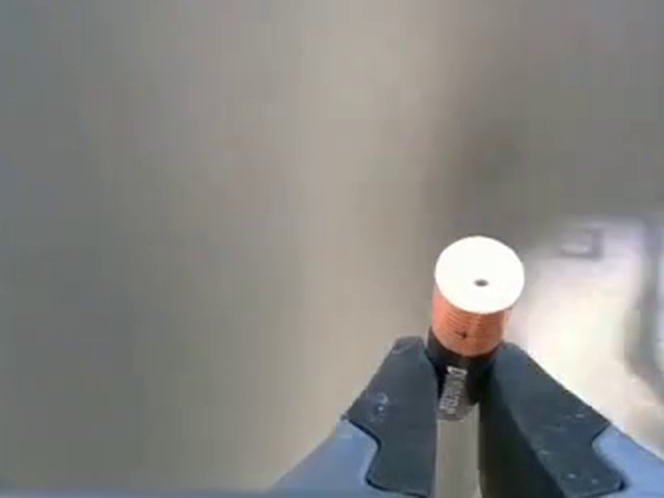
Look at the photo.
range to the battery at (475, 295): 82mm.
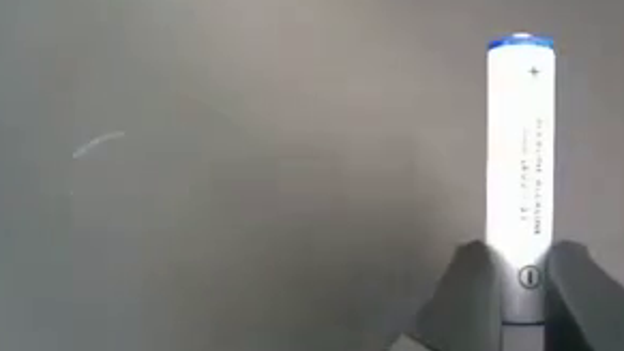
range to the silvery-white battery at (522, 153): 102mm.
